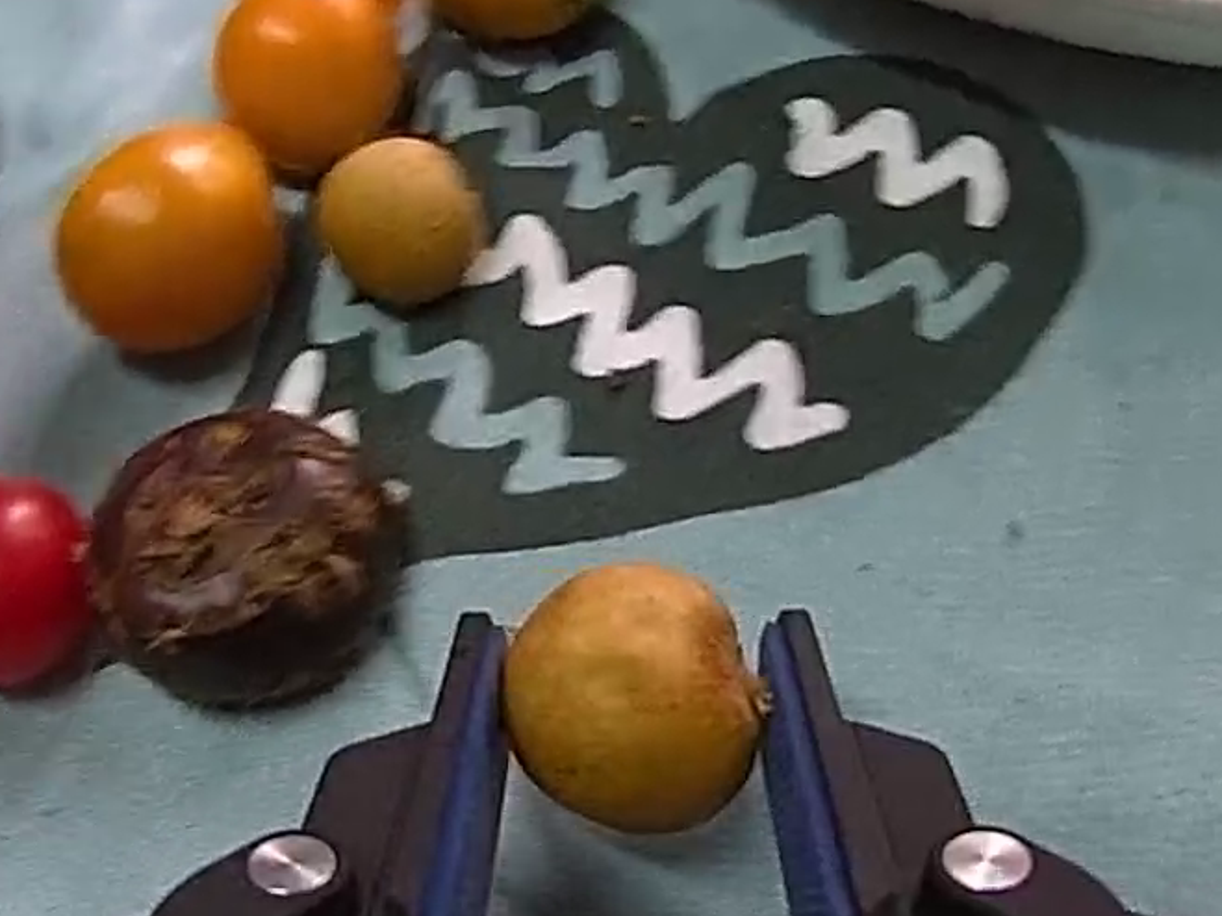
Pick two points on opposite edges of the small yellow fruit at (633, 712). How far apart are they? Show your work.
Physical size ≈ 2.8 cm
Edge pixels: (633, 564), (633, 835)
Apparent size = 835 - 564 = 271 px
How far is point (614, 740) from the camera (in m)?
0.104
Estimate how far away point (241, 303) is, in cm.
17.6
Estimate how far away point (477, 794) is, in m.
0.093
